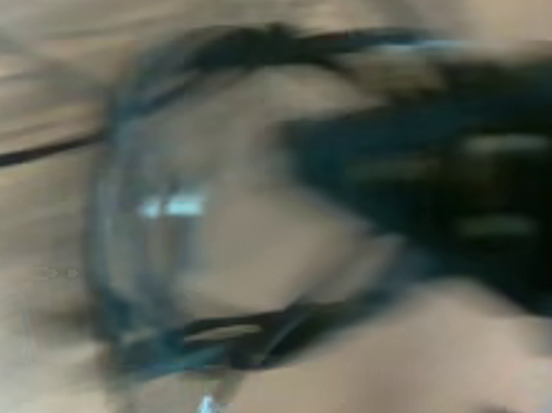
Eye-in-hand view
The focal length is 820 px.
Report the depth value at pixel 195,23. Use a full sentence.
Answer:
Pixel 195,23 appears at a camera distance of 388 millimetres.
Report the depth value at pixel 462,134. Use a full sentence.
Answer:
Pixel 462,134 appears at a camera distance of 230 millimetres.
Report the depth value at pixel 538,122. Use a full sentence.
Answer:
Pixel 538,122 appears at a camera distance of 219 millimetres.
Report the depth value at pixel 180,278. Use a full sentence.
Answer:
Pixel 180,278 appears at a camera distance of 396 millimetres.
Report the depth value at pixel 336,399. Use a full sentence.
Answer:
Pixel 336,399 appears at a camera distance of 501 millimetres.
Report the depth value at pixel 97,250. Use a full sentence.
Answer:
Pixel 97,250 appears at a camera distance of 358 millimetres.
